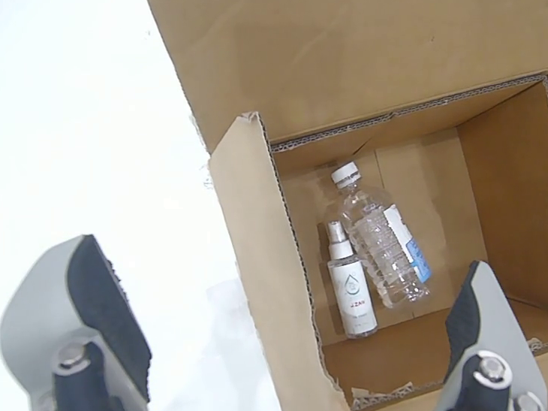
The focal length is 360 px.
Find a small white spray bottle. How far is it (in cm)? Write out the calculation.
Location: (349, 290)
Edge pixels: (333, 221), (363, 337)
Apparent size = sqrt((363 - 333)^2 + (337 - 221)^2) = 120 px
True size ≈ 14.0 cm
Depth = focal length * true size / apparent size = 360 * 14.0 / 120 = 42.0 cm
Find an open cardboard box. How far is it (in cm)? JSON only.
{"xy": [386, 28], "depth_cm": 23.1}
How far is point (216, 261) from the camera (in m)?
0.45
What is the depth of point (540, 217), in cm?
35.6
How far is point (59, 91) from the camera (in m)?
0.42
